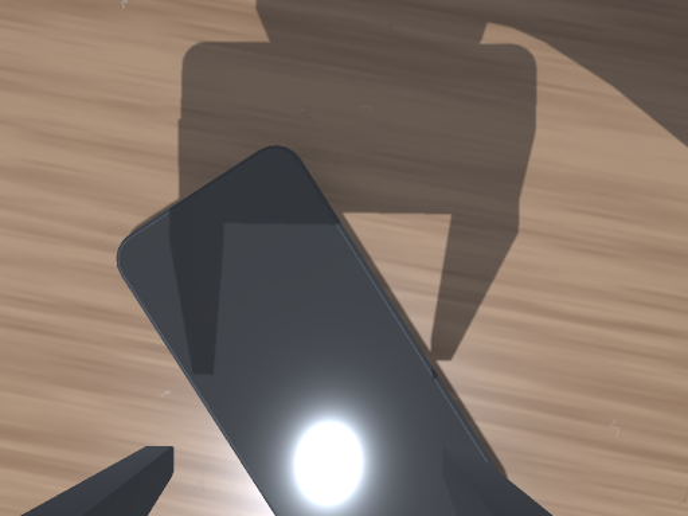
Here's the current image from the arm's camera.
### sideways and vertical correction to aim the gripper at the phone?
(A) 7 millimeters left, 25 millimeters down
(B) 7 millimeters left, 25 millimeters up
B

### In which direction and by how much should the end effector translate sideways to align with the spot at pixel (496, 102)?
(A) 66 millimeters right
(B) 66 millimeters left
A

### Does the spot at pixel (36, 202) lie on the left-hand or right-hand side of the gripper?
(A) left
(B) right
A

### Is the spot at pixel (114, 57) positioned to the left or right of the gripper in this frame?
(A) left
(B) right
A

### how far till the fingertips are even with the spot at pixel (114, 57)
(A) 39 millimeters
(B) 24 millimeters
A

### The spot at pixel (114, 57): does the gripper go up or down in its camera picture to point straight at it?
(A) up
(B) down
A

### Forward distance along the tool axis, fingertips to the phone?
(A) 157 millimeters
(B) 53 millimeters
(C) 31 millimeters
(D) 91 millimeters
C

### How far must you still advance to be level with the spot at pixel (496, 102)?
(A) 36 millimeters
(B) 19 millimeters
(C) 68 millimeters
A

